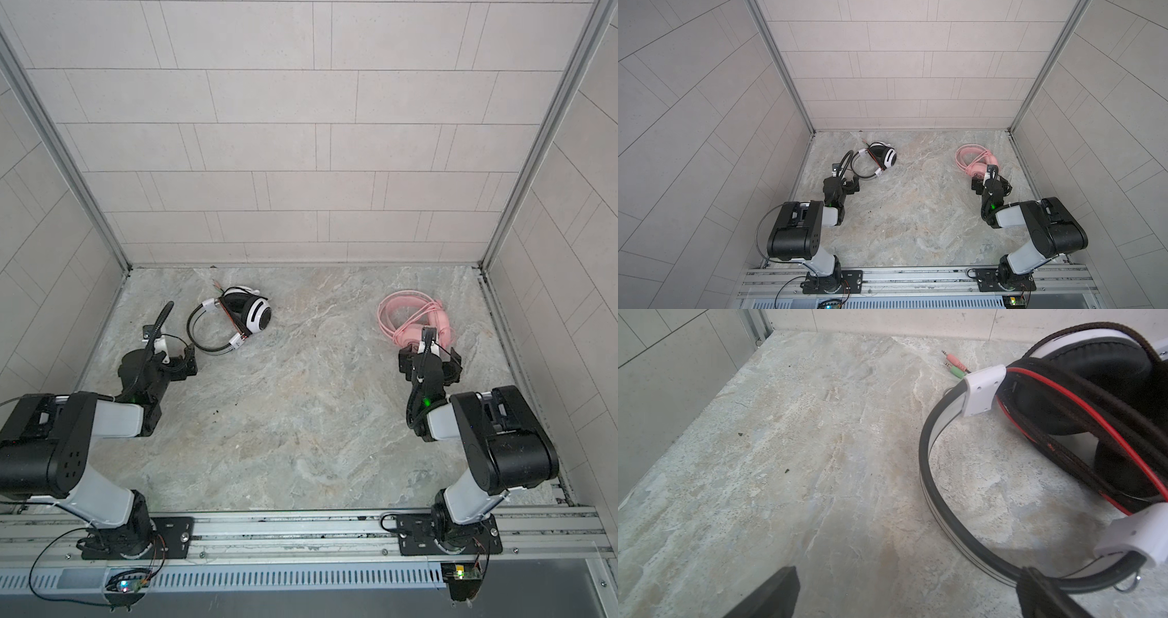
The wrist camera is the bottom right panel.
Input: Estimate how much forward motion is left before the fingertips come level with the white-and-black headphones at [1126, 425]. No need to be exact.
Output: roughly 8 centimetres
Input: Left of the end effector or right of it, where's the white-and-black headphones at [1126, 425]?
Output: right
